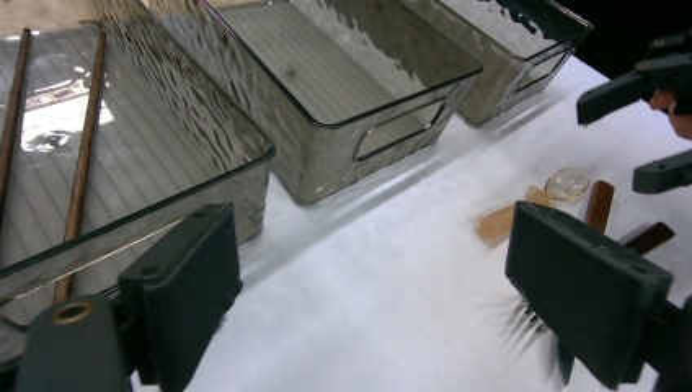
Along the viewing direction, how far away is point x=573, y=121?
That's 39 centimetres.
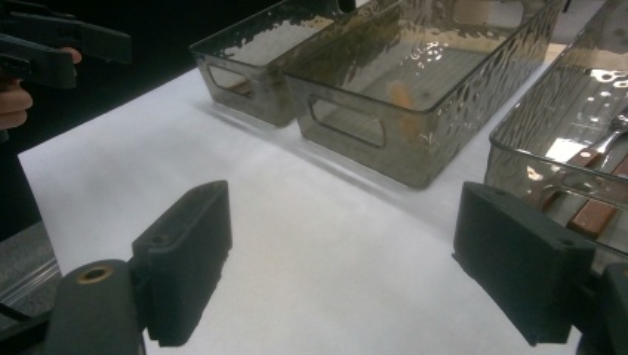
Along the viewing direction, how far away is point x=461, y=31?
That's 42 centimetres.
